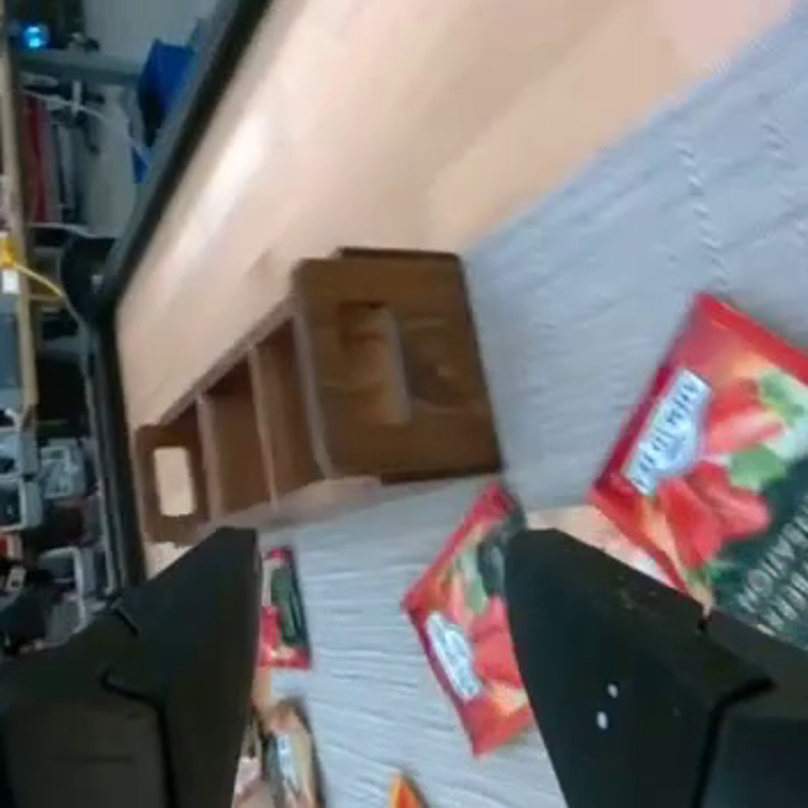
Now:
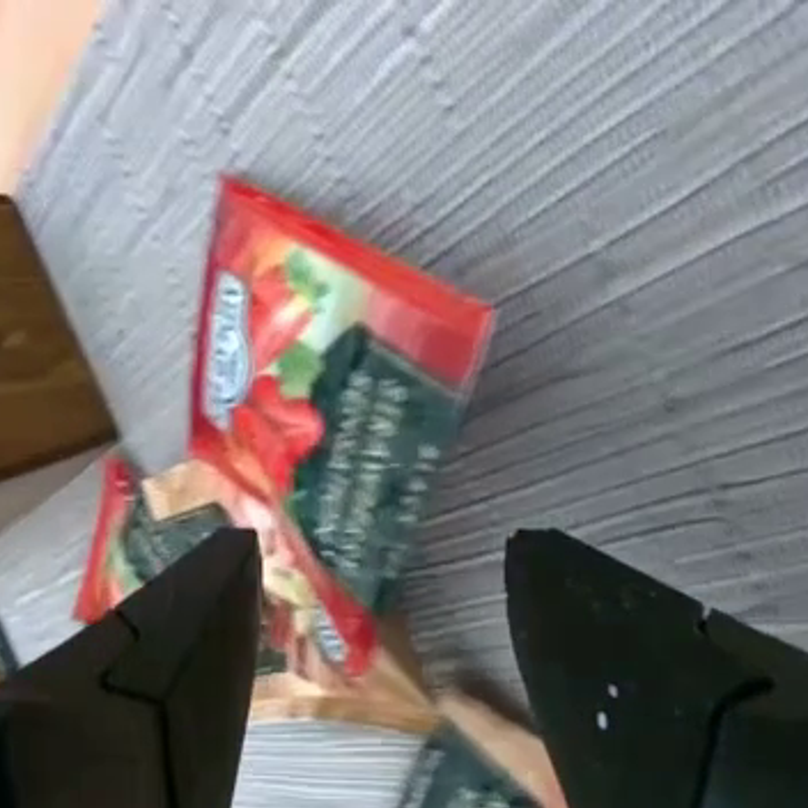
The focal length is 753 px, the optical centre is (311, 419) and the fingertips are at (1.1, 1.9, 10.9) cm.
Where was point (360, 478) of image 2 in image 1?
[803, 567]
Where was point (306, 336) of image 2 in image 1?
[771, 443]
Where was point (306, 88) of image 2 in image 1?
out of view
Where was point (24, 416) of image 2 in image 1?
[438, 434]
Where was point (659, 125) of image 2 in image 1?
out of view
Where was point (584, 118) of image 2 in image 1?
out of view
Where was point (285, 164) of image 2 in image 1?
[771, 297]
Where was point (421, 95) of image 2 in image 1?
out of view
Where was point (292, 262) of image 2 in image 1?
[769, 381]
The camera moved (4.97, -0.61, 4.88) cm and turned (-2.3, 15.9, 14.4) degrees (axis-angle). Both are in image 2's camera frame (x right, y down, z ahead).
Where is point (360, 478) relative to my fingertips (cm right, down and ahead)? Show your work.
Match in image 1: (803, 567)
Lens distortion: small
Without the rotation = (803, 567) rotated by (2.3, -15.9, -14.4) degrees = (559, 433)
Shift in x = 559 - 360 = 199 px
Pixels from centre = 559 - 311 = 248 px
Depth = (focal length * move right - pixels from centre * move ahead) / shift = (753 * 4.97 - 248 * 4.88) / 199 = (3742.41 - 1210.24) / 199 = 2532.17 / 199 = 12.7 cm
Right of the camera = (x - centre x) * depth / focal length = (360 - 311) * 12.7 / 753 = 0.8 cm
Down from the camera = (y - centre y) * depth / focal length = (478 - 419) * 12.7 / 753 = 1.0 cm
From the fingertips = (right, down, depth) - fingertips = (0.8, 1.0, 12.7) - (1.1, 1.9, 10.9) = (-0.3, -0.9, 1.8) cm
Would the fingertips close on that exact spot? no
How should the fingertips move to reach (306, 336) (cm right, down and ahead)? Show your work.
Match in image 1: (771, 443)
Lens distortion: small
Without the rotation = (771, 443) rotated by (2.3, -15.9, -14.4) degrees = (512, 334)
Shift in x = 512 - 306 = 206 px
Pixels from centre = 512 - 311 = 201 px
Depth = (focal length * move right - pixels from centre * move ahead) / shift = (753 * 4.97 - 201 * 4.88) / 206 = (3742.41 - 980.88) / 206 = 2761.53 / 206 = 13.4 cm
Right of the camera = (x - centre x) * depth / focal length = (306 - 311) * 13.4 / 753 = -0.1 cm
Down from the camera = (y - centre y) * depth / focal length = (336 - 419) * 13.4 / 753 = -1.5 cm
From the fingertips = (right, down, depth) - fingertips = (-0.1, -1.5, 13.4) - (1.1, 1.9, 10.9) = (-1.2, -3.4, 2.5) cm
Would the fingertips close on that exact spot? no
